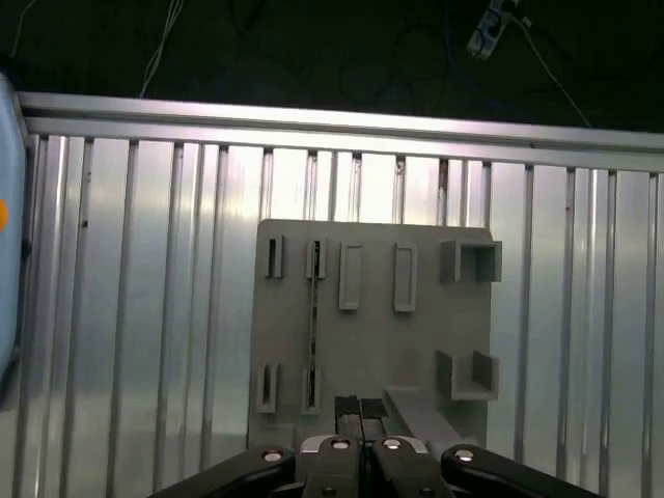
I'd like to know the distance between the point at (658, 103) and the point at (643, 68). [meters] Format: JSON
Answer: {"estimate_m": 0.11}
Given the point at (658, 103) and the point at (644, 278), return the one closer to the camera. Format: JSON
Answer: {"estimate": "point at (644, 278)"}
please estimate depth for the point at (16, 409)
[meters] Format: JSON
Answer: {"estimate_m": 0.35}
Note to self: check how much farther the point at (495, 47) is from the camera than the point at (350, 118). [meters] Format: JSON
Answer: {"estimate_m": 0.85}
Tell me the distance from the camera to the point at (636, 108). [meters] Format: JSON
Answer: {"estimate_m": 1.24}
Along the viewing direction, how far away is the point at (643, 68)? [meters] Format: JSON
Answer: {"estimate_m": 1.25}
